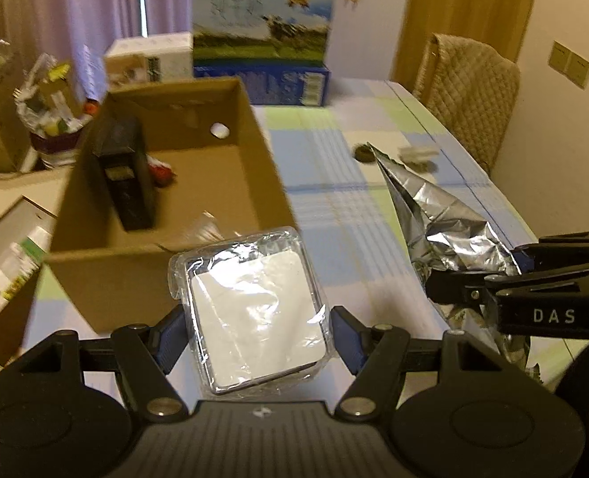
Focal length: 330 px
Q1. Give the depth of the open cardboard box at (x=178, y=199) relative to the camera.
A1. About 45.3 centimeters

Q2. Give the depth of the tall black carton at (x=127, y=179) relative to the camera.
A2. About 33.8 centimeters

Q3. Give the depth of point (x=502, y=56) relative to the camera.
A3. About 84.5 centimeters

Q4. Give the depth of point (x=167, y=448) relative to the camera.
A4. About 4.7 centimeters

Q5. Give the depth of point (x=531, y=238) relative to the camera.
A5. About 50.3 centimeters

